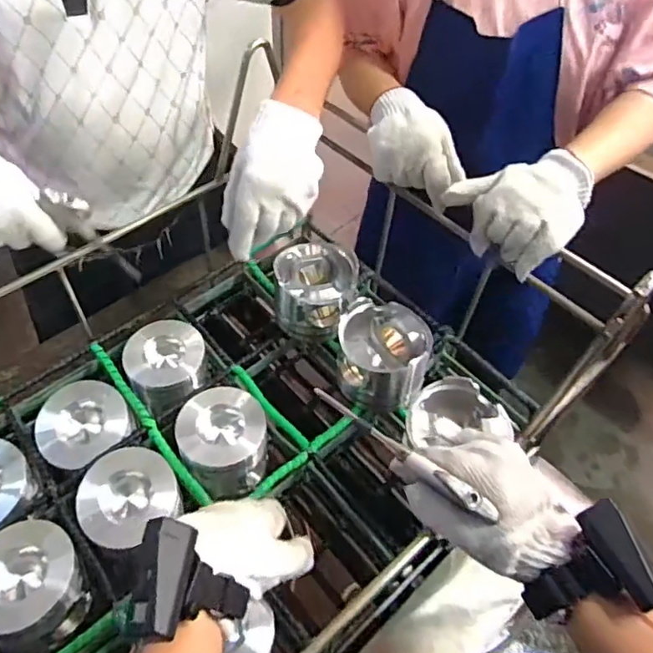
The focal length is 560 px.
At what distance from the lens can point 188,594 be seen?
0.383 m

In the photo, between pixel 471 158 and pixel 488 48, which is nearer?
pixel 488 48

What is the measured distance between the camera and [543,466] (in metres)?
0.789

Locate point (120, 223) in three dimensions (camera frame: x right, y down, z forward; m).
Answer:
(-0.285, -0.144, 0.748)

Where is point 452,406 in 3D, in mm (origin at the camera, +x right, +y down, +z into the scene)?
(148, 92, 697)

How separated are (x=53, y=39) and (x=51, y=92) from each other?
60 millimetres

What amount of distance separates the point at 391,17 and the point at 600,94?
0.293 meters

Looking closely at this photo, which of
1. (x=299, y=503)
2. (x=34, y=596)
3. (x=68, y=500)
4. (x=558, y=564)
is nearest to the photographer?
(x=558, y=564)

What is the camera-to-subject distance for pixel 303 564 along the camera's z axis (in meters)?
0.507

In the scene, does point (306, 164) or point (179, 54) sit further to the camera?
point (179, 54)

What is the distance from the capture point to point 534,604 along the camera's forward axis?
46.2 cm

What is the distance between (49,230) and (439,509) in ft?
1.575

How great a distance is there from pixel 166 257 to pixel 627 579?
0.680 metres

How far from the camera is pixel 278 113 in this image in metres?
0.573

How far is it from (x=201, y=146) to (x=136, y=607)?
25.10 inches

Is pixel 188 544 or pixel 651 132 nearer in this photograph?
pixel 188 544

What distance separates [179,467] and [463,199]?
45.4cm

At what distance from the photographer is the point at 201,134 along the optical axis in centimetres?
80.8

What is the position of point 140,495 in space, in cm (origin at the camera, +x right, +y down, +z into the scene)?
(-22.0, 19.6, 66.8)

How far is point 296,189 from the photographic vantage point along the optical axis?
0.596 metres

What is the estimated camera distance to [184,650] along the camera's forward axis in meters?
0.377

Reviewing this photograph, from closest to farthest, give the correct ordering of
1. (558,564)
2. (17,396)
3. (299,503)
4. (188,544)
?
(188,544), (558,564), (17,396), (299,503)

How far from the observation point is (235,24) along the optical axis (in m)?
1.203
